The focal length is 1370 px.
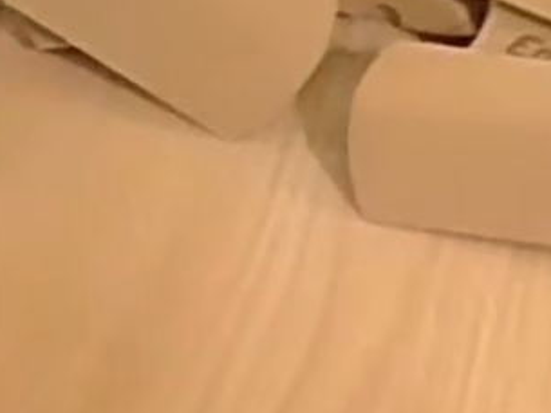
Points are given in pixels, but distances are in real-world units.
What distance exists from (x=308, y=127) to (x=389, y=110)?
0.024m

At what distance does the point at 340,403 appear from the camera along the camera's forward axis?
32.4 cm

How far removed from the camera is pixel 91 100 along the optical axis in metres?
0.377

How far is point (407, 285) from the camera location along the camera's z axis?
1.143 ft

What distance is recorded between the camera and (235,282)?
1.129ft

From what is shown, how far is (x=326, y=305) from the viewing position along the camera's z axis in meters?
0.342

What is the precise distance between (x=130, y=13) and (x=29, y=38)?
0.098ft

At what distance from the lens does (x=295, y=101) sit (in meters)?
0.386

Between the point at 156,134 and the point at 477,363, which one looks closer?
the point at 477,363

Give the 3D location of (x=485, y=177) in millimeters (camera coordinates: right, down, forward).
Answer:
(55, -8, 365)

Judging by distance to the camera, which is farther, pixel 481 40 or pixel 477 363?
pixel 481 40

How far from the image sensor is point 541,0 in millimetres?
397

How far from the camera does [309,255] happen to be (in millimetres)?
352

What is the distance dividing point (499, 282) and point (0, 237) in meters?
0.127

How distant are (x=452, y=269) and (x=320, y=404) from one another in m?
0.054

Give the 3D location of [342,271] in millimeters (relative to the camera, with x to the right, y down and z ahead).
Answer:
(17, 16, 350)

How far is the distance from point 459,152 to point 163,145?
0.262 feet

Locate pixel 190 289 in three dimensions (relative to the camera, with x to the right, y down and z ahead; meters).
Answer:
(-0.021, 0.021, 0.341)

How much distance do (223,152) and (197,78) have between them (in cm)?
2.5

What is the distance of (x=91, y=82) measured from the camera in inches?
15.02

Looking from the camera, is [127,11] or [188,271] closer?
[188,271]
